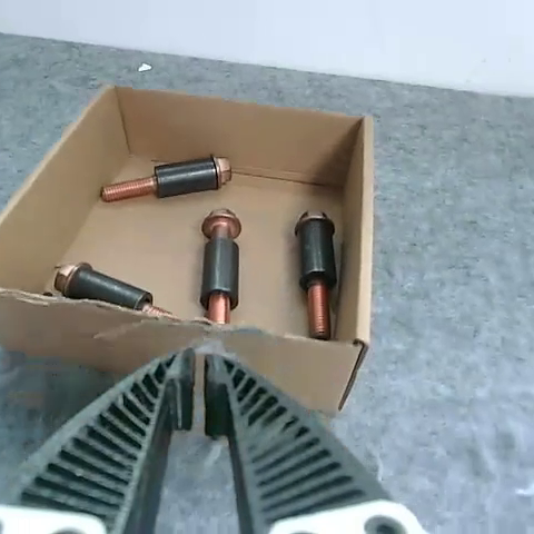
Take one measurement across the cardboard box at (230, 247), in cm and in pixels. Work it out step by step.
Physical size ≈ 15.1 cm
Endpoints: (1, 213), (371, 268)
Apparent size = √((371 - 1)² + (268 - 213)²) = 374 px
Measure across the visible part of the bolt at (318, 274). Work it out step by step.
Physical size ≈ 1.7 cm
Endpoints: (300, 276), (336, 274)
Apparent size = √((336 - 300)² + (276 - 274)²) = 36 px
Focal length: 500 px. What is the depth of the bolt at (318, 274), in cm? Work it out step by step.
Distance = focal length · physical size / apparent size = 500 · 1.7 / 36 = 23.6 cm
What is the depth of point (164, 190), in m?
0.288
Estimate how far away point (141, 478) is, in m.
0.087
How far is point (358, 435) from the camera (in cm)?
20.0
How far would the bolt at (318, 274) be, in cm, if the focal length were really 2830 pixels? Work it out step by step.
Distance = focal length · physical size / apparent size = 2830 · 1.7 / 36 = 133.6 cm
